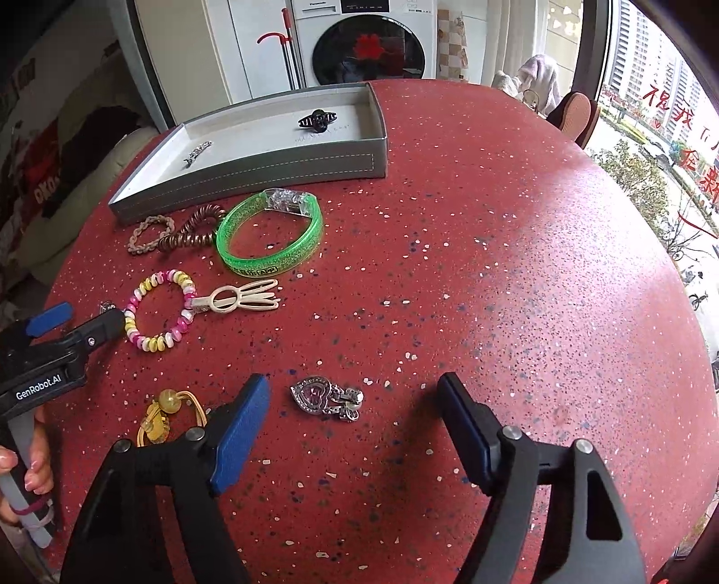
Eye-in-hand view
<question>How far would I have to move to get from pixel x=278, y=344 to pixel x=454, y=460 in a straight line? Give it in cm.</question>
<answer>10.4</answer>
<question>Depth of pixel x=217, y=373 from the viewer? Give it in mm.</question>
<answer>134</answer>
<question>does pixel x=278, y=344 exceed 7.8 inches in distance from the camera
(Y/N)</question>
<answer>N.</answer>
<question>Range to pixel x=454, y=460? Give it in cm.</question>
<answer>10.4</answer>
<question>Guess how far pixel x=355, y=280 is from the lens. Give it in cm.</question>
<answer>15.7</answer>
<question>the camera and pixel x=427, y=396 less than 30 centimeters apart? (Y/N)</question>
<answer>Y.</answer>
